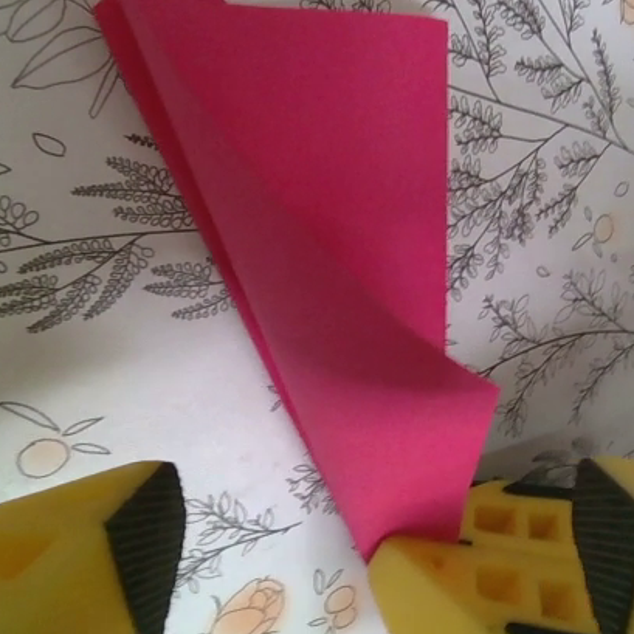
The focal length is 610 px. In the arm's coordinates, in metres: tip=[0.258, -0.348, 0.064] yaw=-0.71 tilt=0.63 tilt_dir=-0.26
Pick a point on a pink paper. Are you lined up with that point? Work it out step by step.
Pink paper: at (296, 123)
Where the gripper would land if lowered vertically: (255, 386)
Offset right in the picture ≈ 0.010 m
Offset up in the picture ≈ 0.057 m
Picture right, in the arm's axes = (cos(yaw), sin(yaw)) = (cos(-0.71), sin(-0.71)) = (0.758, -0.652)
Picture up, in the arm's axes = (-sin(yaw), cos(yaw)) = (0.652, 0.758)
Move = offset right × picture right + offset up × picture up = 0.010 × (0.758, -0.652) + 0.057 × (0.652, 0.758) = (0.045, 0.037) m
Goal = tip + move = (0.258, -0.348) + (0.045, 0.037) = (0.303, -0.311) m
Distance to move = √(0.045² + 0.037²) = 0.058 m
Lined up (within 0.02 m)? 0.058 ≥ 0.02, so no
